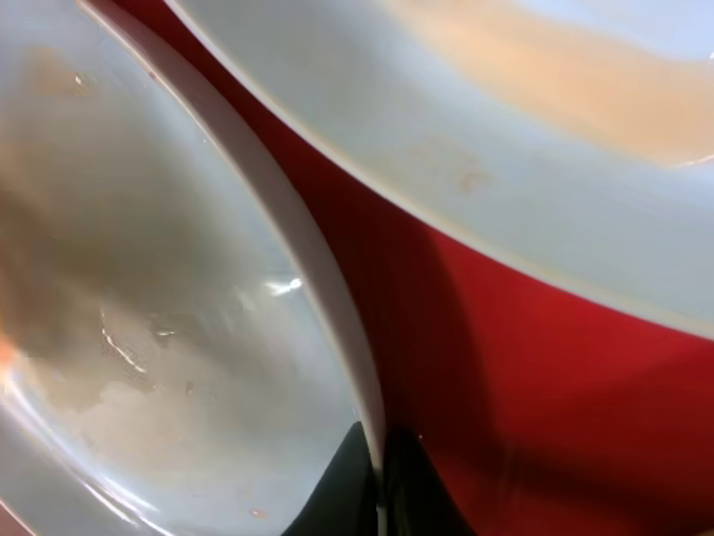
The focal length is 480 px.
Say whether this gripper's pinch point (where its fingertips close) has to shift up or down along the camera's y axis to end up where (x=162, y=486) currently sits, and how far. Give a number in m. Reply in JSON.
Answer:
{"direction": "down", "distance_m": 0.029}

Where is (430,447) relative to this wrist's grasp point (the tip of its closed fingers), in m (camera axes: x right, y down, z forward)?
(0.011, 0.003, 0.005)

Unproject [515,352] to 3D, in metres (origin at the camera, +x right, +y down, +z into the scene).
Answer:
(0.028, 0.015, 0.083)

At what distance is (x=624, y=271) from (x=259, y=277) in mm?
63

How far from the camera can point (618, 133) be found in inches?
2.31

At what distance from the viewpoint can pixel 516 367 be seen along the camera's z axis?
84mm

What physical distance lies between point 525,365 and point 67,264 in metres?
0.109

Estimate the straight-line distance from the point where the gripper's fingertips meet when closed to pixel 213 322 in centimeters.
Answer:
4.3

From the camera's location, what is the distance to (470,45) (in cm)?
6.3

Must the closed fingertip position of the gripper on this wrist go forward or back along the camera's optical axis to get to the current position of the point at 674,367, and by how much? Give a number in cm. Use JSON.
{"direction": "back", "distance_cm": 2.4}

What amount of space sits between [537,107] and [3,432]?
0.630 feet

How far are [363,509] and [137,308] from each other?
7.6 centimetres

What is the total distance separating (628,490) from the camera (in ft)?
0.272

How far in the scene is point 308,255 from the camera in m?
0.086

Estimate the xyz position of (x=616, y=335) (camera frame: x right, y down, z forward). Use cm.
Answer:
(4.0, 1.1, 7.3)

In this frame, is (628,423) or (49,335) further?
(49,335)

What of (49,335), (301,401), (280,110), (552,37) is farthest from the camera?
(49,335)

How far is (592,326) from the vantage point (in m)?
0.074

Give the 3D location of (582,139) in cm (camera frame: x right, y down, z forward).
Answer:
(2.9, -1.7, 6.1)

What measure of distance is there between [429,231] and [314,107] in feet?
0.089

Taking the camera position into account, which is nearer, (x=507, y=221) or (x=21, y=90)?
(x=507, y=221)

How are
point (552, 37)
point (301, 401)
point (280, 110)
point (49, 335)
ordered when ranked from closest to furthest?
point (552, 37), point (280, 110), point (301, 401), point (49, 335)

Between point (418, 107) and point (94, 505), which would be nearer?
point (418, 107)

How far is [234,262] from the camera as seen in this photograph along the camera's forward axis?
0.095 meters

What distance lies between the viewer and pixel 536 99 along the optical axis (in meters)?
0.062

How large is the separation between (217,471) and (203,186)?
0.077m

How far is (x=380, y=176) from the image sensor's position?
0.076 meters
